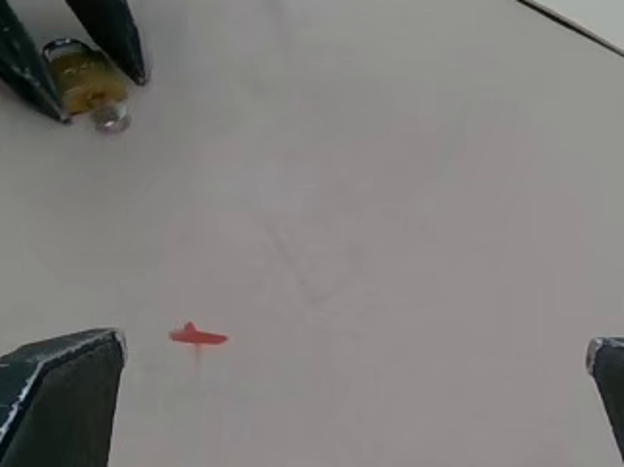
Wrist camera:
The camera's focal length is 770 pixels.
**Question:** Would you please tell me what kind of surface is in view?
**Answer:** It is a plain, smooth, light grey or off-white surface.

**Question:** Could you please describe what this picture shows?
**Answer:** A small yellowish-brown object resembling a padlock sits between two dark pointed tips at the upper left, above a pale surface with a red mark, while dark gripper fingers show at the lower corners.

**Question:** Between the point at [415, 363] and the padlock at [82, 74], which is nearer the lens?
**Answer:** The point at [415, 363]

